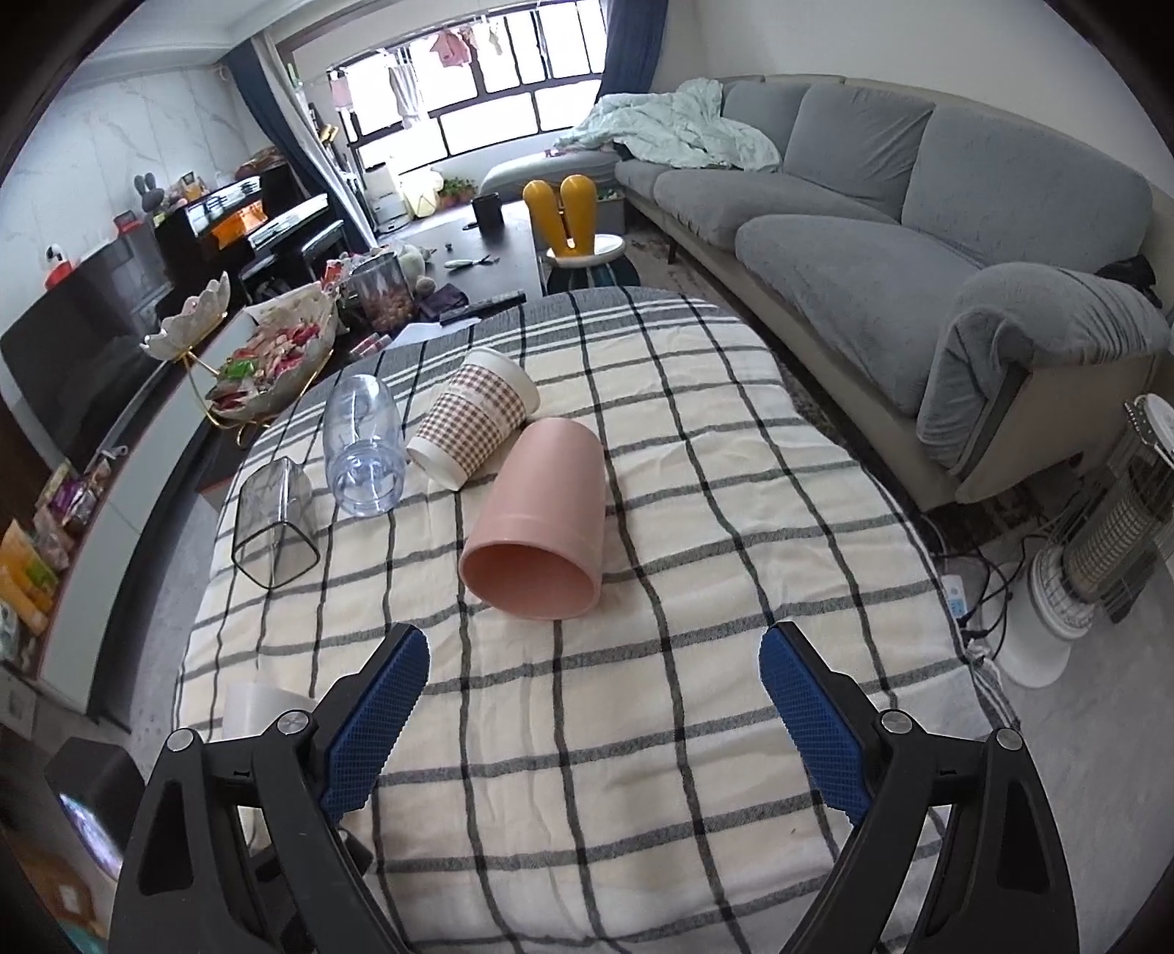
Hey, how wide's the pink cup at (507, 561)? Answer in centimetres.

That'd be about 6.4cm.

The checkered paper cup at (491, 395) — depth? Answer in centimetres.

Roughly 31.3cm.

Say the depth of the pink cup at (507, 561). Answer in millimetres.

That's 255mm.

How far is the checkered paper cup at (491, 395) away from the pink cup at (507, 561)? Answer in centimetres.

About 12.7cm.

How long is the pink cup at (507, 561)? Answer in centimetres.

I'd guess 11.8cm.

